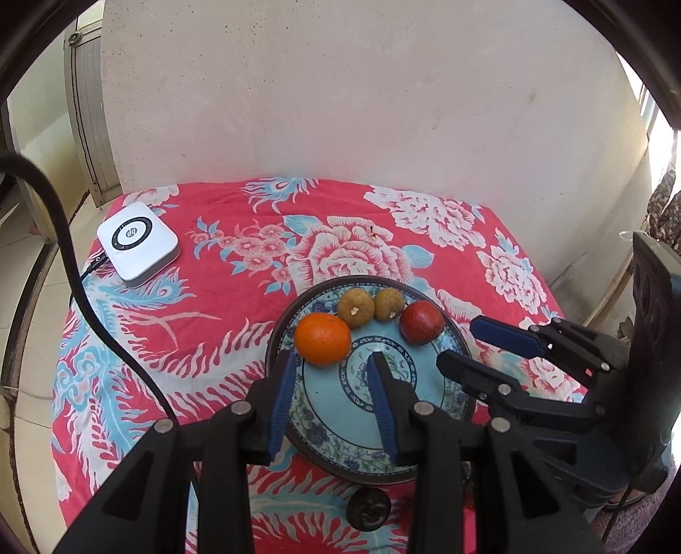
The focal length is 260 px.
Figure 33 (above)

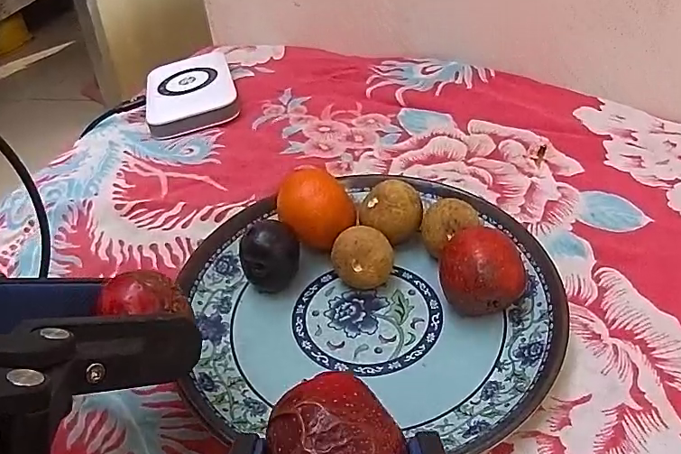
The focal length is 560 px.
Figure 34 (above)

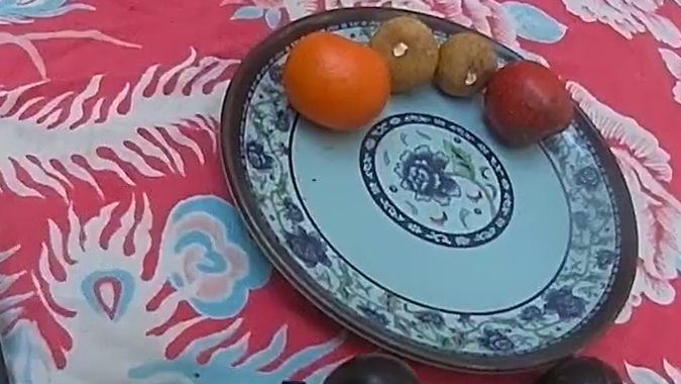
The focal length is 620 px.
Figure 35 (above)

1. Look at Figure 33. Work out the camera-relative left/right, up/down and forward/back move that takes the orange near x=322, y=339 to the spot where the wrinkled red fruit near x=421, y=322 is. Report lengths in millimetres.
66 mm right, 7 mm up and 21 mm forward
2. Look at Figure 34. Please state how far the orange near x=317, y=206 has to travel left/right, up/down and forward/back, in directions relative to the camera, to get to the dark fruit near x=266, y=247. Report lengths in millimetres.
19 mm left, 17 mm down and 8 mm back
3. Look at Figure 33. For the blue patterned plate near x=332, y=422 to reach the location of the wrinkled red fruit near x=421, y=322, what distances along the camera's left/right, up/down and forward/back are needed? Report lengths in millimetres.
61 mm right, 57 mm up and 25 mm forward
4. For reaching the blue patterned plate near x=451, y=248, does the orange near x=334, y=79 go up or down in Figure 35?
down
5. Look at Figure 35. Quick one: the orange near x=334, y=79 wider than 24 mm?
yep
